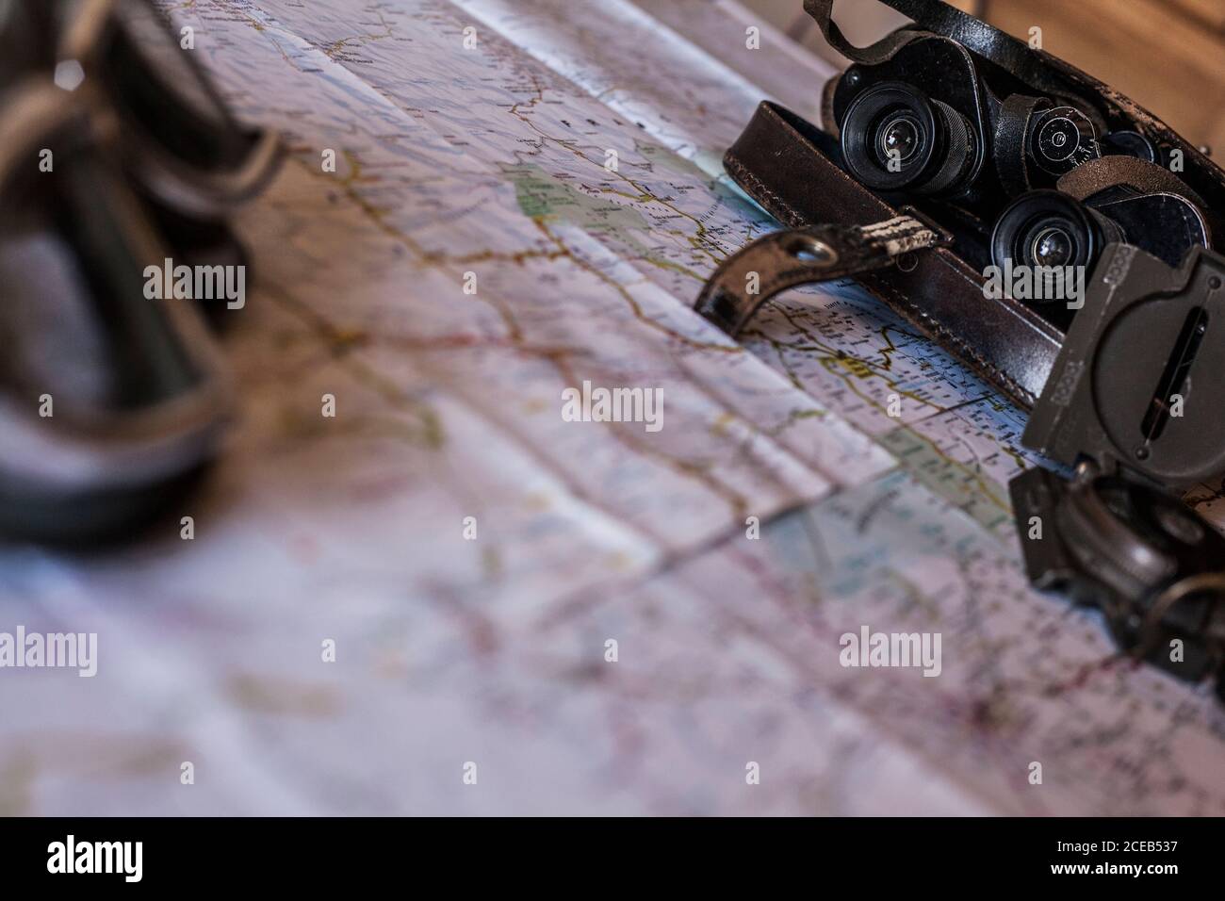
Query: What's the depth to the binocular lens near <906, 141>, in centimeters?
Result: 53.1 centimetres
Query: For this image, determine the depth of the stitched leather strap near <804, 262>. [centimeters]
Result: 47.6 centimetres
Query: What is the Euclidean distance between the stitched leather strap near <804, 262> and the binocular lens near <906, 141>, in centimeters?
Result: 8.3 centimetres
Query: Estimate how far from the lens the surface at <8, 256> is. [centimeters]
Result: 33.6 centimetres
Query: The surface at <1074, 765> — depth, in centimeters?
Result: 38.5 centimetres
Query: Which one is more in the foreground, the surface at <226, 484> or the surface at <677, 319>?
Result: the surface at <226, 484>
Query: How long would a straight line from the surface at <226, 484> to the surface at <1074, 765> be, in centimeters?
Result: 21.3 centimetres
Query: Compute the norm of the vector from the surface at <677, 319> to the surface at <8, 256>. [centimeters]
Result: 19.8 centimetres
